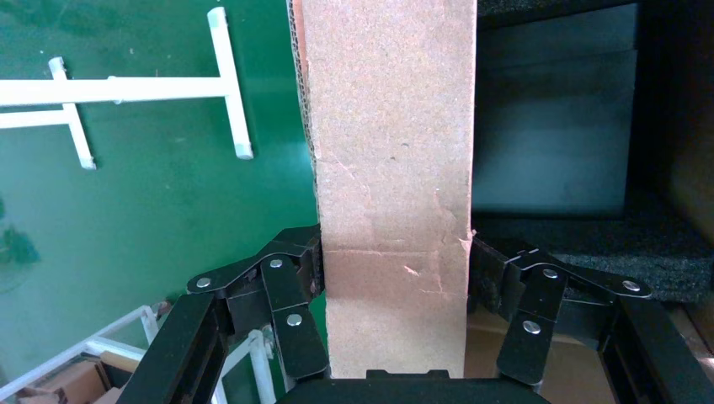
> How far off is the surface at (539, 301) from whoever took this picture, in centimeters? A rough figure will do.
It's about 10 cm away.
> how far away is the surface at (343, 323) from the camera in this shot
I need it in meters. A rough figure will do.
Its depth is about 0.15 m.
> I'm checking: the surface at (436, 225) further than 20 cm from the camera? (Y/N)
N
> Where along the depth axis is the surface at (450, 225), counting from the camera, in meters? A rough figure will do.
It's 0.13 m away.
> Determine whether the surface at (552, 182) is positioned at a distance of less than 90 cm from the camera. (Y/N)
Y
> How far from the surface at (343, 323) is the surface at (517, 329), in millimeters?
That's roughly 74 mm.
